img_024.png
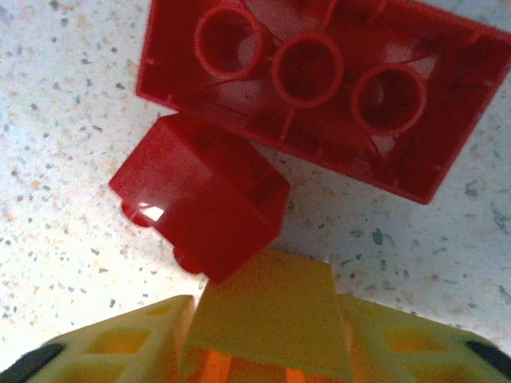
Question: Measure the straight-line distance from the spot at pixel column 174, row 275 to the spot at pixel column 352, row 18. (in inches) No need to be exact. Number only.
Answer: 4

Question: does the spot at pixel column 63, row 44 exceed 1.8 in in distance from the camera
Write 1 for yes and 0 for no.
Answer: 1

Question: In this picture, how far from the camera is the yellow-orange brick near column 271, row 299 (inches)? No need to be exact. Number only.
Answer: 3

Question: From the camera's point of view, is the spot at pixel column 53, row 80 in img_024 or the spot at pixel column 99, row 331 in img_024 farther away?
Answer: spot at pixel column 53, row 80 in img_024

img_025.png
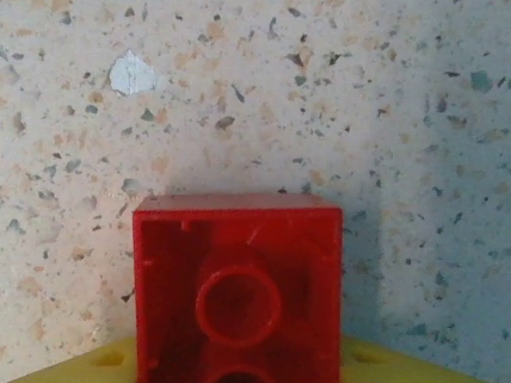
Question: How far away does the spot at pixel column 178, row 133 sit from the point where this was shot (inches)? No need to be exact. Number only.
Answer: 4

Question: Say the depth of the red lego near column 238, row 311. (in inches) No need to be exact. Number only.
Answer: 3

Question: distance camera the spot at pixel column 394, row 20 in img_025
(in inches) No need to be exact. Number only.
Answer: 4

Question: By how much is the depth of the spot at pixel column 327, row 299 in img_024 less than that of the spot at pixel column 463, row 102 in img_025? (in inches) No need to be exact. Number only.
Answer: 1

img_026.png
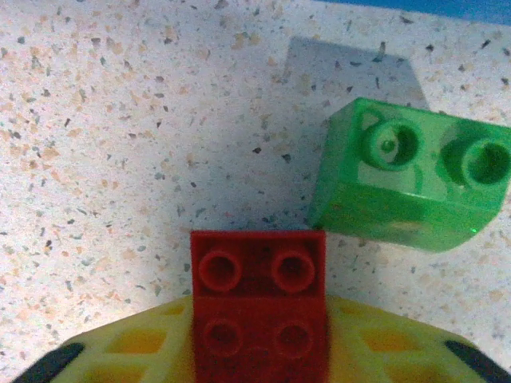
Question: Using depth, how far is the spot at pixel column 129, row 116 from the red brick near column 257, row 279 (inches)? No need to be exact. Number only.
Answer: 2

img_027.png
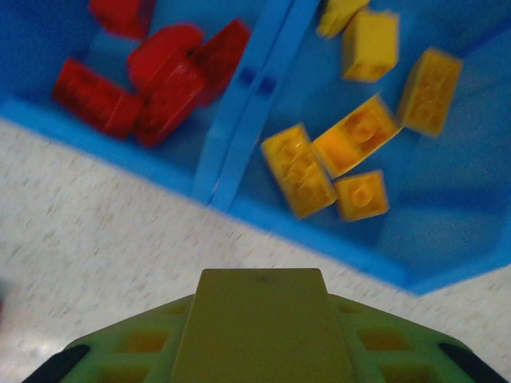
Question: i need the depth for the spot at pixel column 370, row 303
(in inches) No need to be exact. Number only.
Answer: 10

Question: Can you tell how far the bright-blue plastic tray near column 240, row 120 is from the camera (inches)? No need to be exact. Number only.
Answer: 6

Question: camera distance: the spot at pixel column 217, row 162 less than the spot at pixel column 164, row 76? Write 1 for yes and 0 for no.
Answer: 1

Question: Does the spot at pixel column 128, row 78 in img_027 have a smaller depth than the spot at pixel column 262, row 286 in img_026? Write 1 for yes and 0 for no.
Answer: 0

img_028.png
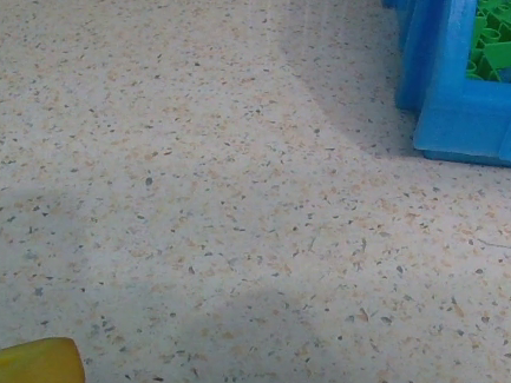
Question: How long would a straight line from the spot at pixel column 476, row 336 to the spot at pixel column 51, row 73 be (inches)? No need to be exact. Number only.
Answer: 11

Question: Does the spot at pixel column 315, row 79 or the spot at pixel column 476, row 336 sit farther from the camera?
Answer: spot at pixel column 315, row 79

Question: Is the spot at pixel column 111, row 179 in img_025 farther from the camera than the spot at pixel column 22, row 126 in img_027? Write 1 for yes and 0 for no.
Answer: 0

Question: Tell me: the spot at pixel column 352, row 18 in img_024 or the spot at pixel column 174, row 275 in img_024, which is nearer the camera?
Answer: spot at pixel column 352, row 18 in img_024

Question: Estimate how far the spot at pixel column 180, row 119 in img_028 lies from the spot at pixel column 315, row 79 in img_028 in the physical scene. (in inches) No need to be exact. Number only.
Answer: 4

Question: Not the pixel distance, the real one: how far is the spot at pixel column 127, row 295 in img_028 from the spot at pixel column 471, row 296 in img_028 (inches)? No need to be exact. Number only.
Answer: 6

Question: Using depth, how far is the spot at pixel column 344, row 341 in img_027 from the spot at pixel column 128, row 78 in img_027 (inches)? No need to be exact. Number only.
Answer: 10

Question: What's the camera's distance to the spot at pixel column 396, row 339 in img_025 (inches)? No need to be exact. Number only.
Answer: 4

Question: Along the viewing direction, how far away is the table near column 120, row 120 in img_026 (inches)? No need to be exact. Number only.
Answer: 4

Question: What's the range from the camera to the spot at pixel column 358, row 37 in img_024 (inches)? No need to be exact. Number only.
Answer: 3

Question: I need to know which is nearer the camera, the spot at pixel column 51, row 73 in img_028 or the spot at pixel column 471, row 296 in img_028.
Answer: spot at pixel column 471, row 296 in img_028

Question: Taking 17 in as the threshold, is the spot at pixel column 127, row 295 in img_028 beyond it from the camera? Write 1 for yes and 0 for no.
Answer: 0

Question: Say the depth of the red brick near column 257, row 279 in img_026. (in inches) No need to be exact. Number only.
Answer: 3

